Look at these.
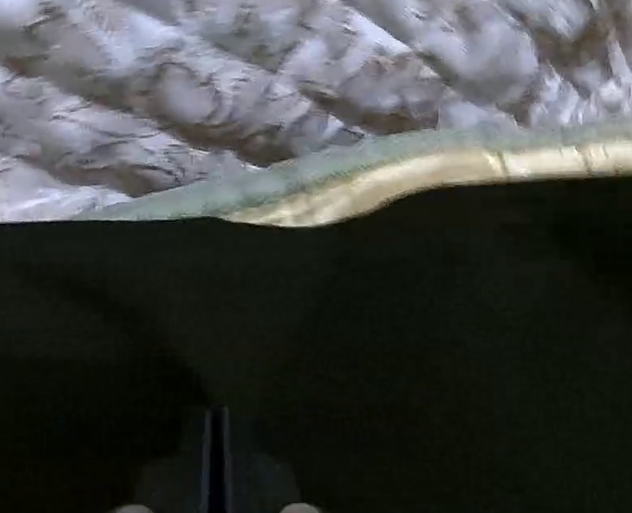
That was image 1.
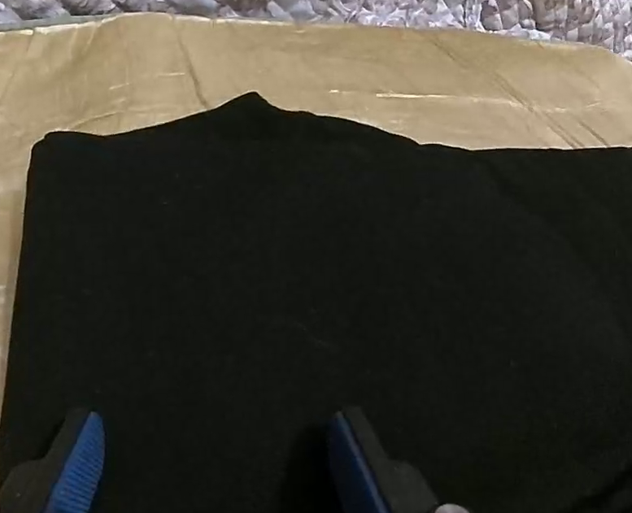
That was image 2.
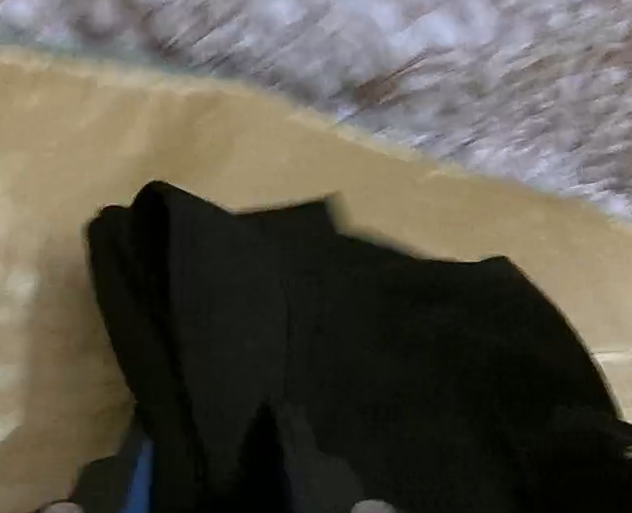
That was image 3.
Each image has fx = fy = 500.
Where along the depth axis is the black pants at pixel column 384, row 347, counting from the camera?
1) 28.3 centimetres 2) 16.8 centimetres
2)
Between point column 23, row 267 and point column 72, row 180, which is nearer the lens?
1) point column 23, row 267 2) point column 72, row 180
1)
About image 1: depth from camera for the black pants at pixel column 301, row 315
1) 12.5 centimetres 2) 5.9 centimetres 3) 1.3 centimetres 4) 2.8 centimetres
1)
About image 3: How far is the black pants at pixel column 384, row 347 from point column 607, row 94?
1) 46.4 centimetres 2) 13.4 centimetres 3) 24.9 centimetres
1)
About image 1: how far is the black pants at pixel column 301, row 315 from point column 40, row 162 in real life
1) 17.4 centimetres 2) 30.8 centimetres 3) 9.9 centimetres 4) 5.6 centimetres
3)
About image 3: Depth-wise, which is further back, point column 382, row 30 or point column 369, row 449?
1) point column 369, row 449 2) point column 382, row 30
2)
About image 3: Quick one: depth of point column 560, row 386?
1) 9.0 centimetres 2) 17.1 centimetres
2)
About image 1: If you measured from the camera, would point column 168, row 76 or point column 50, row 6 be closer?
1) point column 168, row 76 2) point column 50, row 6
2)
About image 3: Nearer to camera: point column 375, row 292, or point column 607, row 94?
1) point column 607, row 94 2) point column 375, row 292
2)
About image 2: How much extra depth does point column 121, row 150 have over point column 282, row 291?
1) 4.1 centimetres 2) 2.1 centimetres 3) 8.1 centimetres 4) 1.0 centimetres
1)
